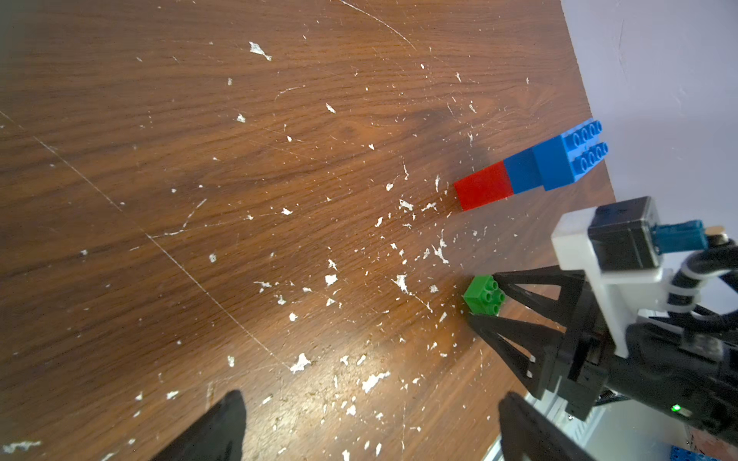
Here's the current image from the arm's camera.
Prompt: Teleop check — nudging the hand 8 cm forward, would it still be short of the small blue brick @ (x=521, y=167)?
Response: Yes

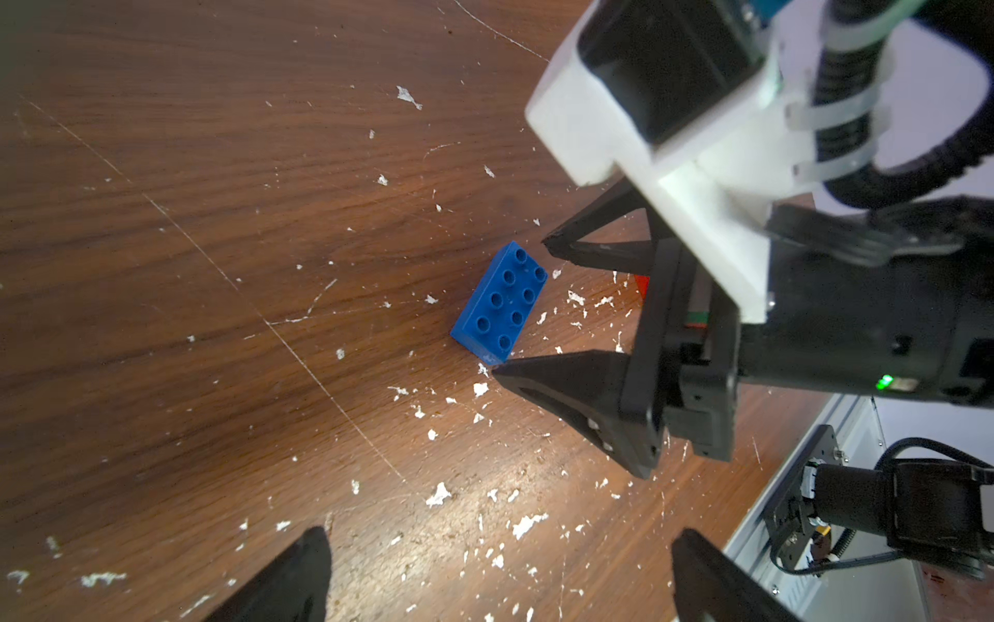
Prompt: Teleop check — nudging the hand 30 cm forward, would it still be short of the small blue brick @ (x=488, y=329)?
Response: No

